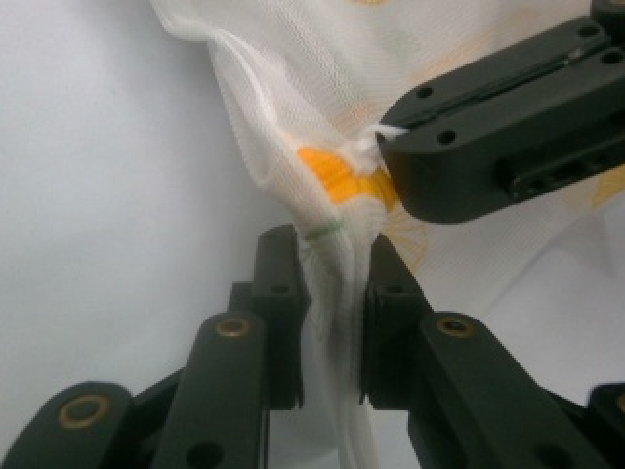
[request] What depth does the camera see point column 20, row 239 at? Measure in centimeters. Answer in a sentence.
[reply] From the lens, point column 20, row 239 is about 10.5 centimeters away.
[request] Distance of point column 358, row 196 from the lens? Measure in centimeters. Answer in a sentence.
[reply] The photo places point column 358, row 196 at a depth of 9.2 centimeters.
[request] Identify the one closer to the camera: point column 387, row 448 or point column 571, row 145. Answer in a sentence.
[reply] Depth-wise, of point column 387, row 448 and point column 571, row 145, the nearer is point column 571, row 145.
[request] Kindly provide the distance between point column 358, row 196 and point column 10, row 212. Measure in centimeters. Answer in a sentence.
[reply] The actual distance between point column 358, row 196 and point column 10, row 212 is close to 9.0 centimeters.
